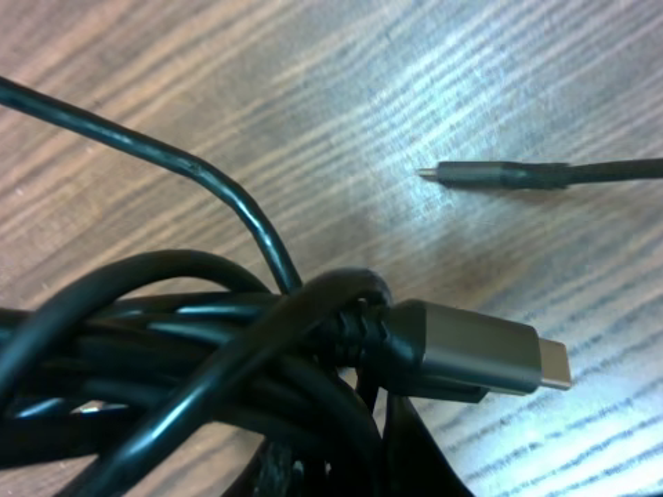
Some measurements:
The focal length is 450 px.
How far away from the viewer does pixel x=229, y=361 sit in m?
0.066 m.
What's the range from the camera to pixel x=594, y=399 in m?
0.133 m.
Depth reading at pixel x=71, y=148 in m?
0.187 m.
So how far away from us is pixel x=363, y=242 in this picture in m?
0.152 m.
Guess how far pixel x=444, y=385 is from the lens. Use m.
0.091 m.
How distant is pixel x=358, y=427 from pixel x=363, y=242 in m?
0.084 m.
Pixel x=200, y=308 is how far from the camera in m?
0.078 m.
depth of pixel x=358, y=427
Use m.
0.075 m.
